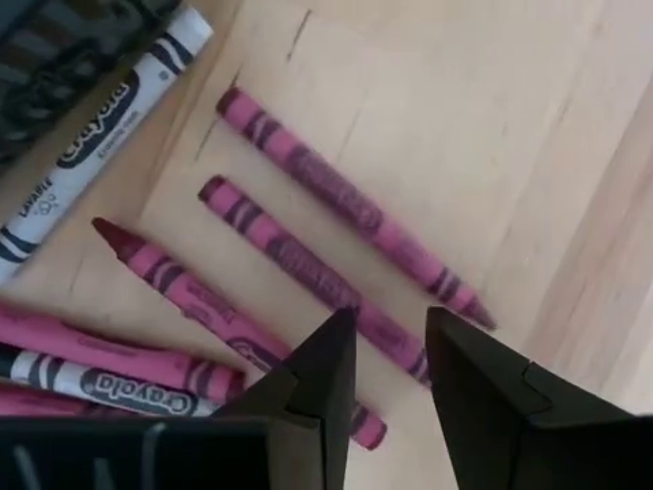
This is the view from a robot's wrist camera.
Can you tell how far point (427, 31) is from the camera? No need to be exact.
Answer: 0.12 m.
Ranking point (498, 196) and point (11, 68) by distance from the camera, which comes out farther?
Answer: Point (498, 196).
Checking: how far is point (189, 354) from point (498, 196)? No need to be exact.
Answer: 0.09 m.
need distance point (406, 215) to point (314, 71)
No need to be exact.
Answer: 0.05 m.
